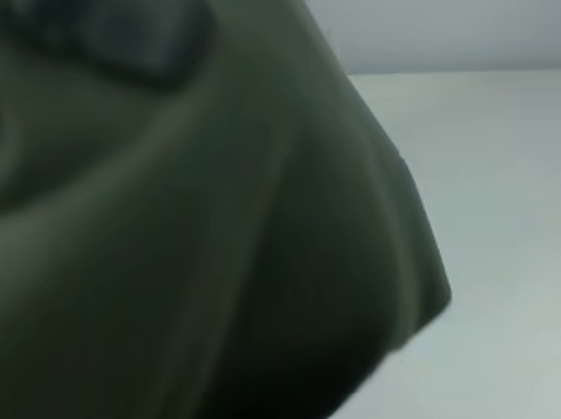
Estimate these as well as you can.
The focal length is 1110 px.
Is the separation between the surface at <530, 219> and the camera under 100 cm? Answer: yep
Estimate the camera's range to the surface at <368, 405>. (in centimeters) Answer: 48.7 cm
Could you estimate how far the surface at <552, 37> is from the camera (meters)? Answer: 1.137 m
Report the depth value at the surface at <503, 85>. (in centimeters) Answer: 111.3 cm
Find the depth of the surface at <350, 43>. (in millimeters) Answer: 1299 mm
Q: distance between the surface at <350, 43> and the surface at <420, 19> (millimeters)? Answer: 101 mm
